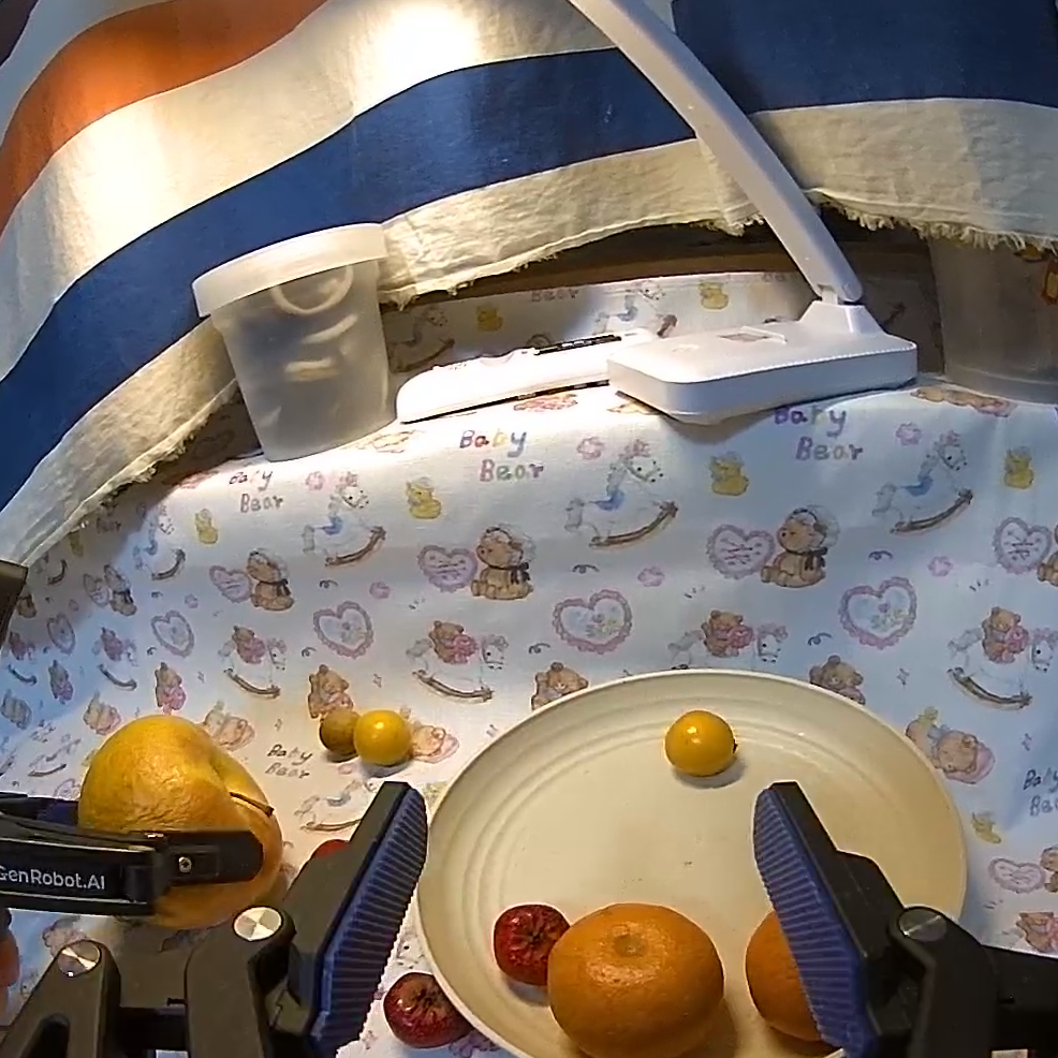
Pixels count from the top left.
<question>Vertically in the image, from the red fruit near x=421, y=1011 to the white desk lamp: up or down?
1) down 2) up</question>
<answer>2) up</answer>
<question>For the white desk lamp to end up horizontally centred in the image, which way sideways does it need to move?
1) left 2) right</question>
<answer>1) left</answer>
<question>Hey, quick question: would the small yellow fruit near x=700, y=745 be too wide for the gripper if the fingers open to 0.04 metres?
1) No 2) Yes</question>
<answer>1) No</answer>
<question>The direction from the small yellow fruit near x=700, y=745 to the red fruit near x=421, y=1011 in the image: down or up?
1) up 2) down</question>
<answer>2) down</answer>
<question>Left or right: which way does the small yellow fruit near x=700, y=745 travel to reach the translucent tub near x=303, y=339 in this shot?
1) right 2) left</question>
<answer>2) left</answer>
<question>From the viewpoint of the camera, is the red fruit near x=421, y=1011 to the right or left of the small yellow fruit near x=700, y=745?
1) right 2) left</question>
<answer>2) left</answer>
